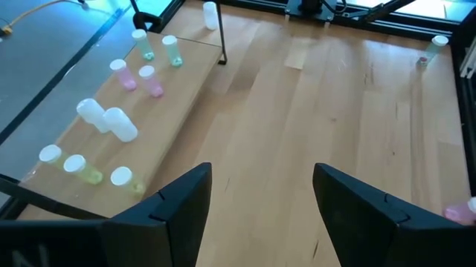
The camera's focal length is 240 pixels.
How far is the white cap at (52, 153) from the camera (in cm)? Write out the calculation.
Physical span ~ 3.0 cm
Opposite edges: (39, 153), (61, 153)
Apparent span = 61 - 39 = 22 px
Distance = focal length * physical span / apparent span = 240 * 3.0 / 22 = 32.7 cm
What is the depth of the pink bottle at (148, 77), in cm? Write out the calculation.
Physical span ~ 6.2 cm
Opposite edges: (144, 66), (157, 97)
Apparent span = sqrt((157 - 144)**2 + (97 - 66)**2) = 34 px
Distance = focal length * physical span / apparent span = 240 * 6.2 / 34 = 43.8 cm
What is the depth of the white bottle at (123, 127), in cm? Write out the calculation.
Physical span ~ 6.5 cm
Opposite edges: (107, 110), (133, 139)
Apparent span = sqrt((133 - 107)**2 + (139 - 110)**2) = 39 px
Distance = focal length * physical span / apparent span = 240 * 6.5 / 39 = 40.0 cm
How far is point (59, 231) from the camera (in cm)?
3.6
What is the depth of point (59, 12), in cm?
215.9
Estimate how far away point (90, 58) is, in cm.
183.0
